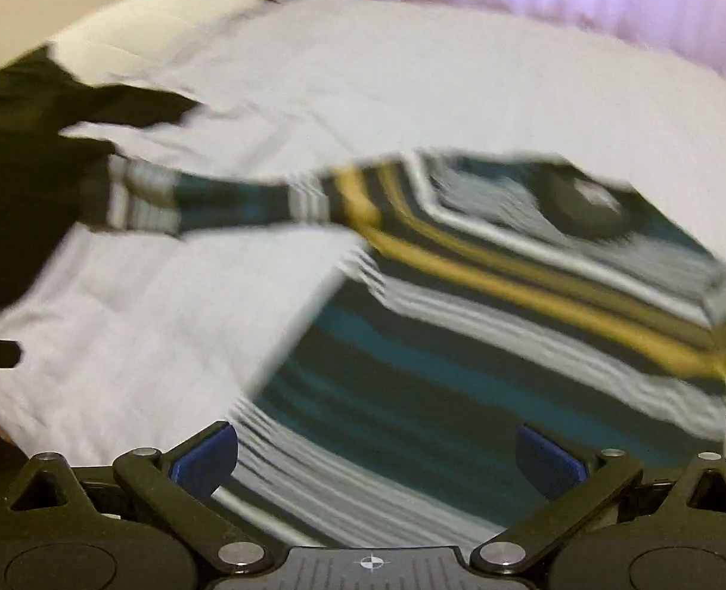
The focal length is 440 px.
<question>What's the distance from my viewpoint to the point at column 491, row 347?</question>
<answer>about 0.371 m</answer>
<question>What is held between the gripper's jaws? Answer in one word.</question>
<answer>Nothing</answer>
<question>Compute the depth of the spot at pixel column 641, row 407 in camera coordinates.</question>
<answer>about 0.320 m</answer>
<question>What distance separates the spot at pixel column 335, row 44 from the camera?</question>
<answer>about 0.853 m</answer>
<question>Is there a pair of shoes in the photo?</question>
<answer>No, there isn't.</answer>
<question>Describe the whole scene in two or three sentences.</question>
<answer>A long-sleeved striped top in dark green, teal, white and mustard yellow lies spread out on a pale, wrinkled sheet. A dark piece of fabric lies at the left by the end of its sleeve, and something purple is visible at the top right. The open jaws of a black gripper with blue pads show along the bottom edge.</answer>
